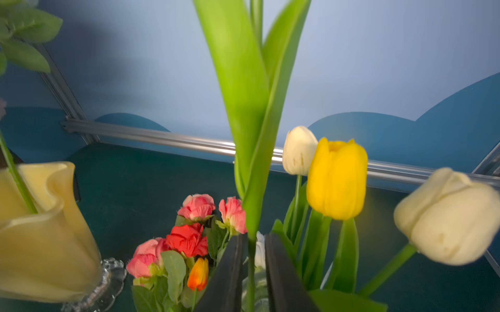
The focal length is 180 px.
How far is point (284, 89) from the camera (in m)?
0.081
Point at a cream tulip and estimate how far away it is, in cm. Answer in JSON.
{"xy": [448, 216], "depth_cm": 8.8}
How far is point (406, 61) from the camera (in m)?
0.322
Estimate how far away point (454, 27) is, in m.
0.282
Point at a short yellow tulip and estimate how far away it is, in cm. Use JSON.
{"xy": [337, 178], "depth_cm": 9.8}
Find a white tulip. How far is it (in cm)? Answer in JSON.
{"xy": [299, 151], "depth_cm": 16.7}
